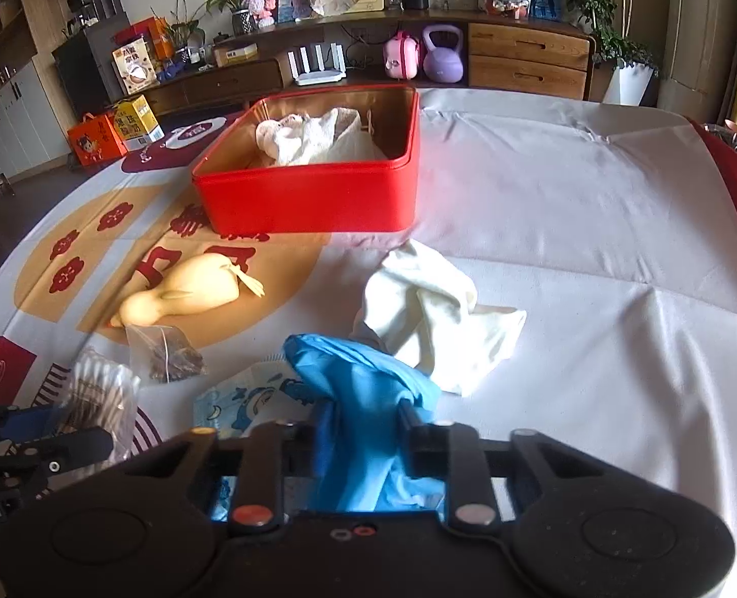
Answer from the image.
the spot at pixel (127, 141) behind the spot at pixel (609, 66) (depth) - 70.7 cm
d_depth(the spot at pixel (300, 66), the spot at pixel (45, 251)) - 119.4 cm
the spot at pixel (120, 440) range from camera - 15.3 cm
